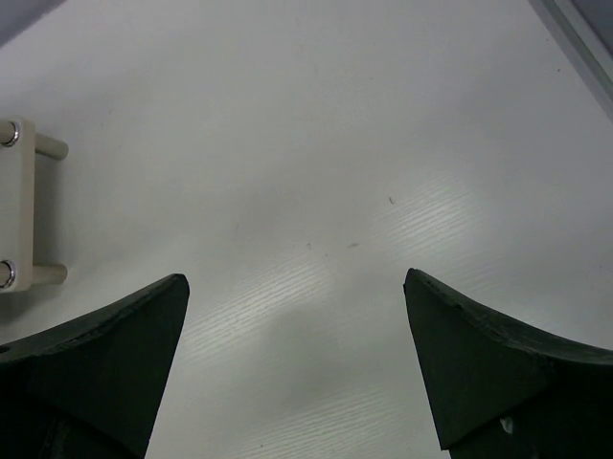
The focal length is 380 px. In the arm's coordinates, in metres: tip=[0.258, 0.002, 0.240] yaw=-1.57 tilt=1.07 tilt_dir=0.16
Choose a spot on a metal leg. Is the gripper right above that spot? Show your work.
Metal leg: at (48, 274)
Where the gripper would land: (370, 290)
Offset right in the image ~ -0.368 m
Offset up in the image ~ 0.023 m
Image right, in the arm's axes = (cos(yaw), sin(yaw)) = (cos(-1.57), sin(-1.57)) = (0.001, -1.000)
Image up, in the arm's axes = (-sin(yaw), cos(yaw)) = (1.000, 0.001)
Move = offset right * image right + offset up * image up = -0.368 * (0.001, -1.000) + 0.023 * (1.000, 0.001) = (0.023, 0.368) m
Goal = tip + move = (0.258, 0.002) + (0.023, 0.368) = (0.281, 0.370) m
Length of the move = sqrt(0.023**2 + 0.368**2) = 0.369 m
Lined up (within 0.02 m)? 0.369 >= 0.02, so no
